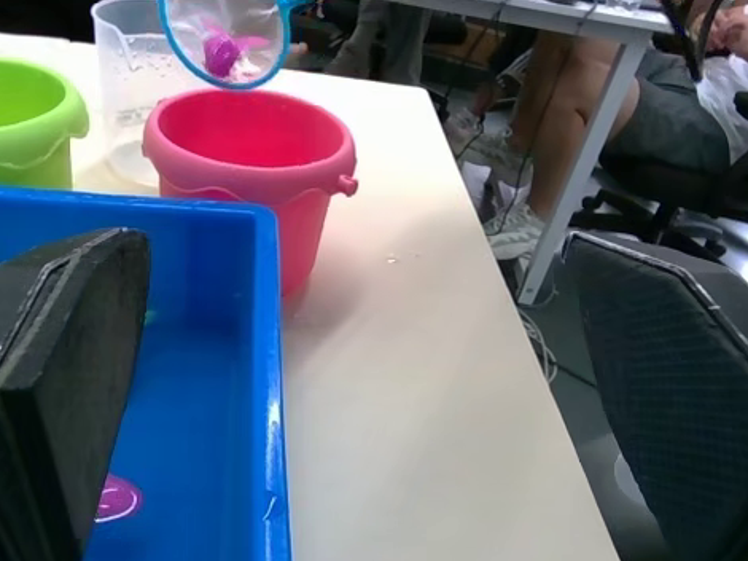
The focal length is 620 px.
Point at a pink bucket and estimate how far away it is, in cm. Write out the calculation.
Location: (269, 149)
Endpoints: (177, 97), (323, 217)
Apparent span = sqrt((323 - 177)^2 + (217 - 97)^2) = 189 px
True span ≈ 11.1 cm
Depth = focal length * true span / apparent span = 620 * 11.1 / 189 = 36.4 cm
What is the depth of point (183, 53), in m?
0.346
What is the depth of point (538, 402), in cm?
33.0
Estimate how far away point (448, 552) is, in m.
0.249
